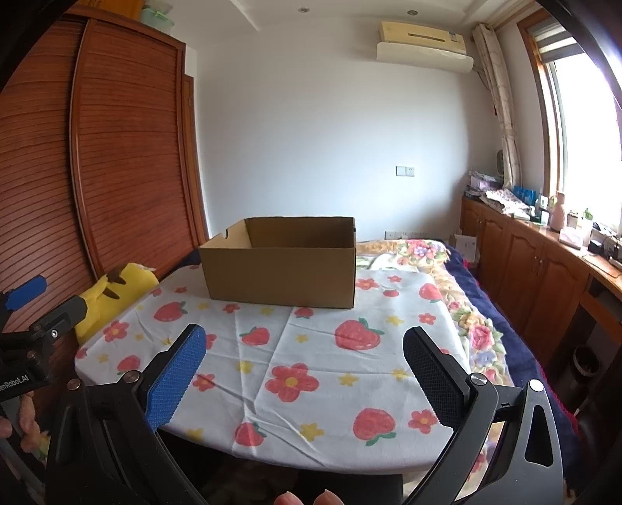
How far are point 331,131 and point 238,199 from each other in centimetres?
107.8

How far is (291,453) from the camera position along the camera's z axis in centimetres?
18.9

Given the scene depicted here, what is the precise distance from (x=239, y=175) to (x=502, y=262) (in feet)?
7.569

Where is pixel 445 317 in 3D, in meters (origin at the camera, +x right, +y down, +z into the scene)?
(0.263, 0.113, 0.381)

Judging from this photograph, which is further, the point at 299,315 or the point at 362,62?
the point at 362,62

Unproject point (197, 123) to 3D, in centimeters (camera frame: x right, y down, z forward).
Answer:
(-106.3, -133.0, 194.1)

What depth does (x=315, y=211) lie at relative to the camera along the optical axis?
2.154 m

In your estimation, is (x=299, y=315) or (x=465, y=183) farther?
(x=465, y=183)

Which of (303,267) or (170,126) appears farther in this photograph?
(170,126)

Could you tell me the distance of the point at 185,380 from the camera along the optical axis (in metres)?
0.076

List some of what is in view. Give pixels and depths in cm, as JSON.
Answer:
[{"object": "yellow plush toy", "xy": [113, 288], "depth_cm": 61.8}, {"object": "open brown cardboard box", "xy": [282, 267], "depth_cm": 42.4}, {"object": "floral bedspread", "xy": [481, 336], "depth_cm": 61.3}, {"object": "strawberry-and-flower cloth", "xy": [311, 361], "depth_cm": 32.2}]

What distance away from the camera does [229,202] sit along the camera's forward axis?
223.9 cm

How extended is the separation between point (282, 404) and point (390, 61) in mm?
2342

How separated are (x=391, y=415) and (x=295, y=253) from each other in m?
0.291

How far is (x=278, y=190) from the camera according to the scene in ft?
6.961

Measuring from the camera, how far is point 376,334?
36.7 cm

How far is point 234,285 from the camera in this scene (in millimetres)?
462

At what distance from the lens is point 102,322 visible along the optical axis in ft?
1.719
